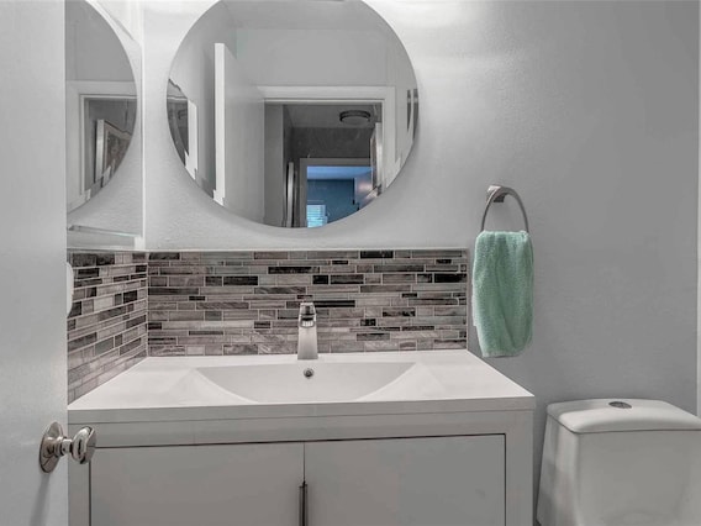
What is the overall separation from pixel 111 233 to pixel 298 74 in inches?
27.9

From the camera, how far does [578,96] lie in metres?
1.69

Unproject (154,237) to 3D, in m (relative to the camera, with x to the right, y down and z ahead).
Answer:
(-0.56, -0.07, 1.62)

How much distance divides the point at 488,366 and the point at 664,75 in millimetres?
1048

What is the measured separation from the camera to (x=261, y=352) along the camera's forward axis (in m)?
1.63

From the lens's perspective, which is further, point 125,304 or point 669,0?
point 669,0

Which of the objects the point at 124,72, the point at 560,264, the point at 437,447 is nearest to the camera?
the point at 437,447

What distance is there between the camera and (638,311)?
67.3 inches

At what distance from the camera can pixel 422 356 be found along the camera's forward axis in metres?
1.59

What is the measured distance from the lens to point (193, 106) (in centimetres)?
162

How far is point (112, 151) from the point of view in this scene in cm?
135

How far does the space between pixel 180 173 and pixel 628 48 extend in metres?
1.38

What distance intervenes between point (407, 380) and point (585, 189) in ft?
2.64

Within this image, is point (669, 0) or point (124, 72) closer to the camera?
point (124, 72)

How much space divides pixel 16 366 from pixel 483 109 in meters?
1.41

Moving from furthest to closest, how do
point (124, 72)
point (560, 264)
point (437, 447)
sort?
point (560, 264) > point (124, 72) > point (437, 447)

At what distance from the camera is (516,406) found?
116 cm

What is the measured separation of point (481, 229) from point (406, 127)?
37cm

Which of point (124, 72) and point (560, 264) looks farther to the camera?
point (560, 264)

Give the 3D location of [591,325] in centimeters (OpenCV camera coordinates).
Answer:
(73, 19, 171)

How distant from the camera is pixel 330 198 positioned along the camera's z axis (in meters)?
1.63

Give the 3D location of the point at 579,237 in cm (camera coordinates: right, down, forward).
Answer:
(69, -8, 169)

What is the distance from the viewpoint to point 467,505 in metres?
1.15
